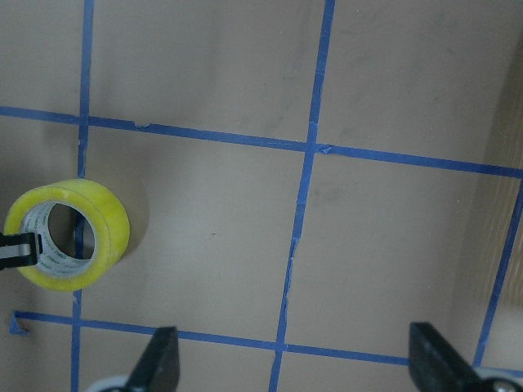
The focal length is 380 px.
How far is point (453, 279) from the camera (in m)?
0.433
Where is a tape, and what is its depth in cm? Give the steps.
Pixel: (59, 271)
Endpoints: (52, 185), (87, 285)
Size in the image = sqrt((87 - 52)^2 + (285 - 185)^2) = 106 px
True size ≈ 10.6 cm
Depth = focal length * true size / size in the image = 380 * 10.6 / 106 = 38.0 cm
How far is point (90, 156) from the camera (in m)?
0.414
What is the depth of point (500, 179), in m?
0.410
